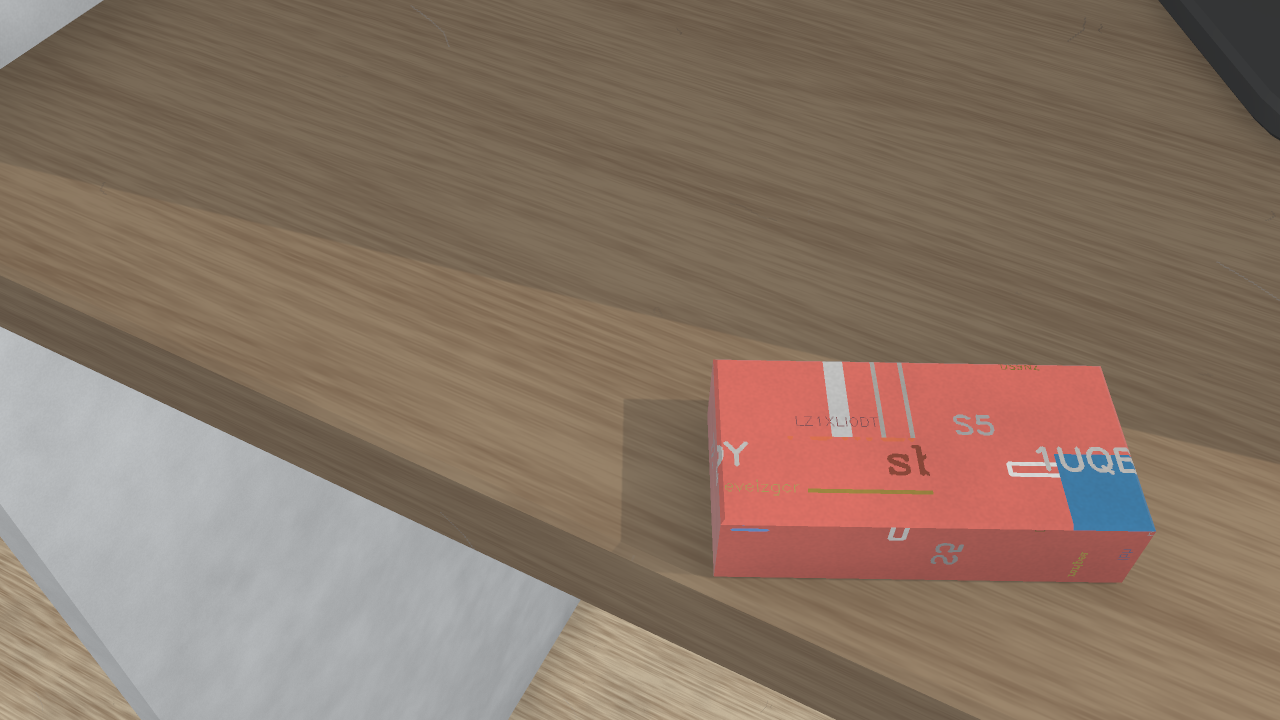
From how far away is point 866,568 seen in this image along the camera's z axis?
0.220m

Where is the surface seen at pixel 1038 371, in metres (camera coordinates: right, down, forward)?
(0.082, 0.002, 0.233)

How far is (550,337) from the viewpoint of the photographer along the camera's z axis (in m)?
0.264

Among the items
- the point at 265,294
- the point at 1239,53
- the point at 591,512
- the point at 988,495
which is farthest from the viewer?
the point at 1239,53

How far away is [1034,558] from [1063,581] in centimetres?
1.2

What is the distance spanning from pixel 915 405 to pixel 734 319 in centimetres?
5.6

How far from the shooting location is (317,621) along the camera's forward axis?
24.85 inches

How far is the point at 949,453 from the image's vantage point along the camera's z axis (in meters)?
0.219

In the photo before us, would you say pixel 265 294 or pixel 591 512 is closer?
pixel 591 512

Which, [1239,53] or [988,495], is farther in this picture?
[1239,53]

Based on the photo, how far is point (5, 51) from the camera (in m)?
0.327

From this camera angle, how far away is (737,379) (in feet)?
0.755

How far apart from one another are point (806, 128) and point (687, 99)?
0.035 m

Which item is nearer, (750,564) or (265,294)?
(750,564)

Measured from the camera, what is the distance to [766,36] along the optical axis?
0.345m

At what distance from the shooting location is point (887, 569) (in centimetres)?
22.0

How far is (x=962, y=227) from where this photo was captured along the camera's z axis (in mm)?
291

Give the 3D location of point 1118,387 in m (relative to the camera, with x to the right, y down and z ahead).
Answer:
(0.108, 0.006, 0.257)

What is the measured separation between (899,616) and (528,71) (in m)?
0.193

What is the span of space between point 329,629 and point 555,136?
16.83 inches

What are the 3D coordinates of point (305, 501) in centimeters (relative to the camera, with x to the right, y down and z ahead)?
(-16.8, 7.1, 57.2)

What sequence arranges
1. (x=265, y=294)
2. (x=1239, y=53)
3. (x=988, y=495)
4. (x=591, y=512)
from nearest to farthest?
(x=988, y=495), (x=591, y=512), (x=265, y=294), (x=1239, y=53)
